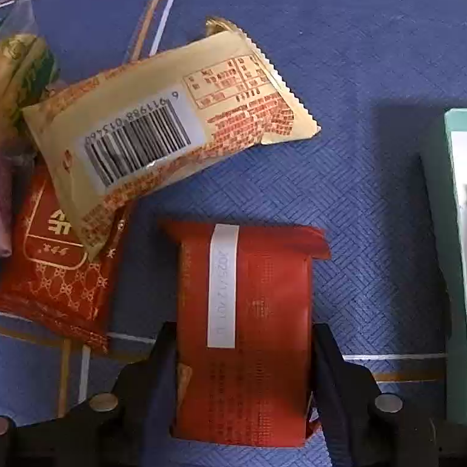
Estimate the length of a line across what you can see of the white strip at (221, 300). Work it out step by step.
Actual span ≈ 3.9 cm
Edges: (220, 347), (224, 224)
Span in pixels = √((224 - 220)² + (347 - 224)²) = 123 px
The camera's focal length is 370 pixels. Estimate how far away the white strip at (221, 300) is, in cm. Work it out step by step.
Depth = focal length × actual span / span in pixels = 370 × 3.9 / 123 = 11.7 cm
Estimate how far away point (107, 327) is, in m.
0.130
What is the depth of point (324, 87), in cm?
15.8
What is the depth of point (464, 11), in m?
0.170
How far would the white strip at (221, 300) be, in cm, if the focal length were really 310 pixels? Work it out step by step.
Depth = focal length × actual span / span in pixels = 310 × 3.9 / 123 = 9.8 cm
